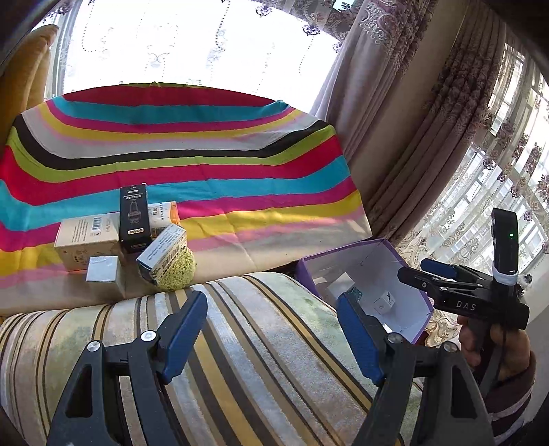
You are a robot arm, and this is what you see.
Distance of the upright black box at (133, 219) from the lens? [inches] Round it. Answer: The camera is separated from the upright black box at (133, 219) by 9 inches.
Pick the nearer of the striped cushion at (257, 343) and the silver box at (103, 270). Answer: The striped cushion at (257, 343) and the silver box at (103, 270) differ in depth, and the closer of them is the striped cushion.
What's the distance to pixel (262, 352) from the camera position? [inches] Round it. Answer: Judging by eye, pixel (262, 352) is 6 inches from the camera.
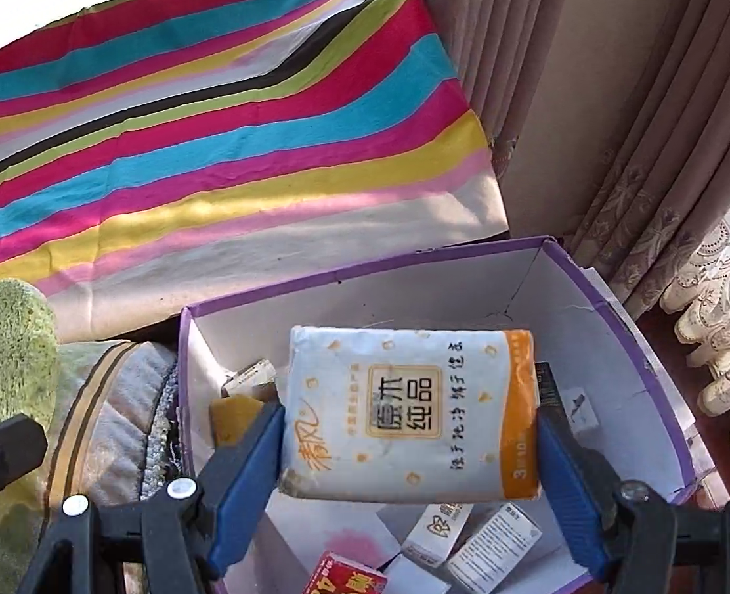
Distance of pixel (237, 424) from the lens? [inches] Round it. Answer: The camera is separated from pixel (237, 424) by 10 inches.
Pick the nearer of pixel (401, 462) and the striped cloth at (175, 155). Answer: Pixel (401, 462) and the striped cloth at (175, 155) differ in depth, and the closer of them is pixel (401, 462).
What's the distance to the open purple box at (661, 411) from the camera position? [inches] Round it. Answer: Judging by eye, the open purple box at (661, 411) is 9 inches from the camera.
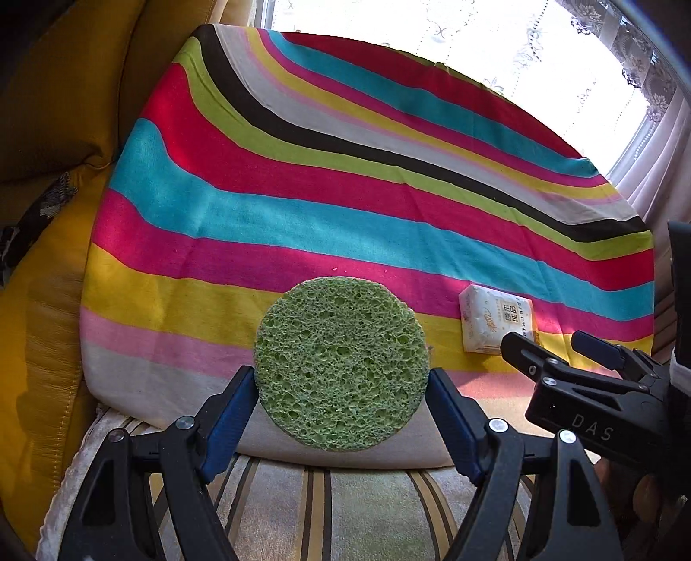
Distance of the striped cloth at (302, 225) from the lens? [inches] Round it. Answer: The camera is separated from the striped cloth at (302, 225) by 9 inches.
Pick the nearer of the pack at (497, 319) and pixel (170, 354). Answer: The pack at (497, 319) and pixel (170, 354) differ in depth, and the closer of them is pixel (170, 354).
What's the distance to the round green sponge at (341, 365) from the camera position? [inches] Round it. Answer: Judging by eye, the round green sponge at (341, 365) is 4 inches from the camera.
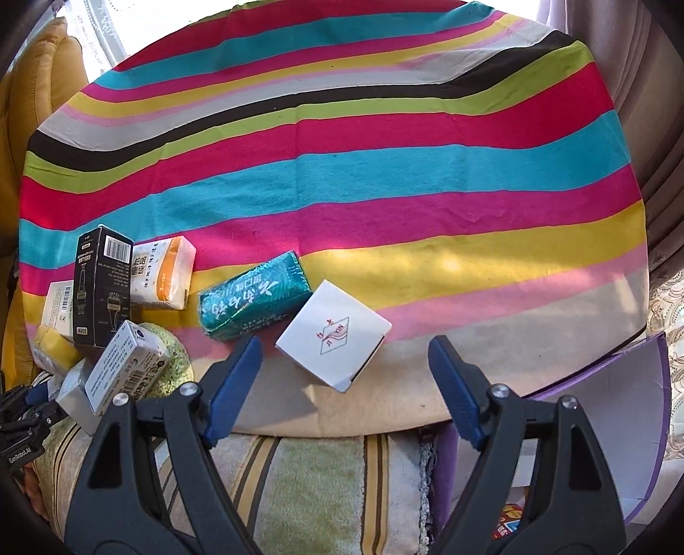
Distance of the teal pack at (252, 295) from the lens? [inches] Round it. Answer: The camera is separated from the teal pack at (252, 295) by 6 inches.
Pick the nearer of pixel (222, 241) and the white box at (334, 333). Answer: Pixel (222, 241) and the white box at (334, 333) differ in depth, and the closer of them is the white box at (334, 333).
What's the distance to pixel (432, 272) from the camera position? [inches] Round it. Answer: Judging by eye, pixel (432, 272) is 7 inches from the camera.
